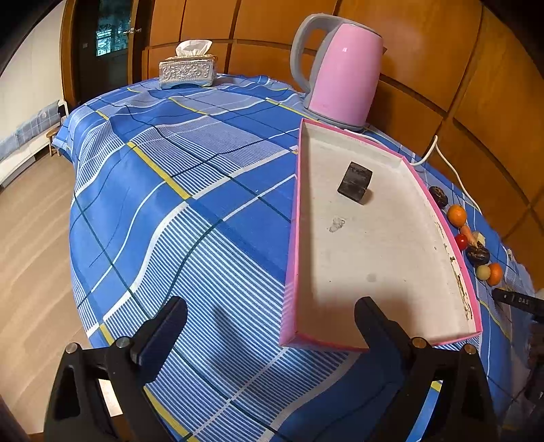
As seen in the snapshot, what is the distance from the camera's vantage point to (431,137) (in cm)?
38.5

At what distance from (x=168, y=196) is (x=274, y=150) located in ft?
0.483

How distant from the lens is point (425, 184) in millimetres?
315

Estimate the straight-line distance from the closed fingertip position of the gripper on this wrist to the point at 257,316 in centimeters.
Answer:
2.0

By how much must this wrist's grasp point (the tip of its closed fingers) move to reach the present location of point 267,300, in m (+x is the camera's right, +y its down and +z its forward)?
(-0.002, 0.007, 0.005)

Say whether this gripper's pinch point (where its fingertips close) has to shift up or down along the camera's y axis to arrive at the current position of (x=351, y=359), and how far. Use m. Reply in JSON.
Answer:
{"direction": "down", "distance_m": 0.047}

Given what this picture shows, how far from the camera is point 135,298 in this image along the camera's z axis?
158mm

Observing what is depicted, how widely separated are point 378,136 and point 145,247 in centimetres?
50.4

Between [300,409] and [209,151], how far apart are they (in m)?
0.269

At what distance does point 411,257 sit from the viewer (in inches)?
6.93

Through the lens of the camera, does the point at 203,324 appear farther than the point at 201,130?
No

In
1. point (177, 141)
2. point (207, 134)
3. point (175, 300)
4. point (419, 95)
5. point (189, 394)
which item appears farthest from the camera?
point (419, 95)

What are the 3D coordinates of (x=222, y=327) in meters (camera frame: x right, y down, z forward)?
(-0.034, 0.064, 0.135)

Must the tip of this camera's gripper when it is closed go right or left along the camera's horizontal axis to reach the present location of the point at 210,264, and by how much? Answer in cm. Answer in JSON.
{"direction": "left", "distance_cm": 4.3}

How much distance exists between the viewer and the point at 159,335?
0.073 metres

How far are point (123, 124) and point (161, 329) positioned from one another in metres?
0.366

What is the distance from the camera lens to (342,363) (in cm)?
11.4

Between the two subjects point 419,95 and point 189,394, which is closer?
point 189,394

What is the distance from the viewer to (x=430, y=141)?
0.392 metres

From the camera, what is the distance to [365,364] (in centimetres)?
11.3

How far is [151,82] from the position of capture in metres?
0.491

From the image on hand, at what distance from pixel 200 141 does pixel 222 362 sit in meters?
0.247

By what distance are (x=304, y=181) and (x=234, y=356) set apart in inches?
7.03

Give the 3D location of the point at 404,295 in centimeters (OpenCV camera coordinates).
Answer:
(11.4, 4.9, 14.7)

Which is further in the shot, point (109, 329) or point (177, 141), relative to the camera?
point (177, 141)

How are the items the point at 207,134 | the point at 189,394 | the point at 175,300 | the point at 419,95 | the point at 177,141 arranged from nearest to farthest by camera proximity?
1. the point at 175,300
2. the point at 189,394
3. the point at 177,141
4. the point at 207,134
5. the point at 419,95

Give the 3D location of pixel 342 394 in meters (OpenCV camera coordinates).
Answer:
(0.049, 0.108, 0.108)
